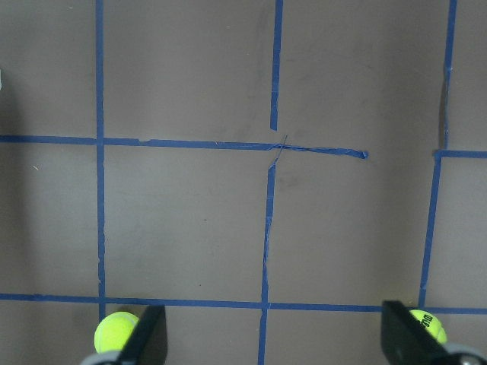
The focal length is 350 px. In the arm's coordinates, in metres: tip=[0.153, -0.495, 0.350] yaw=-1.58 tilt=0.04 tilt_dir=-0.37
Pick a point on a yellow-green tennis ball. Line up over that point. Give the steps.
Yellow-green tennis ball: at (428, 321)
Where the gripper would land: (252, 206)
Gap right in the picture ≈ 0.247 m
Gap up in the picture ≈ -0.166 m
Picture right, in the arm's axes = (cos(yaw), sin(yaw)) = (cos(-1.58), sin(-1.58)) = (-0.009, -1.000)
Picture up, in the arm's axes = (-sin(yaw), cos(yaw)) = (1.000, -0.009)
Move = gap right * picture right + gap up * picture up = 0.247 * (-0.009, -1.000) + (-0.166) * (1.000, -0.009) = (-0.168, -0.246) m
Target = tip + move = (0.153, -0.495) + (-0.168, -0.246) = (-0.015, -0.741) m
Length of the move = sqrt((-0.168)^2 + (-0.246)^2) = 0.298 m
Lined up already (within 0.02 m)? 0.298 >= 0.02, so no
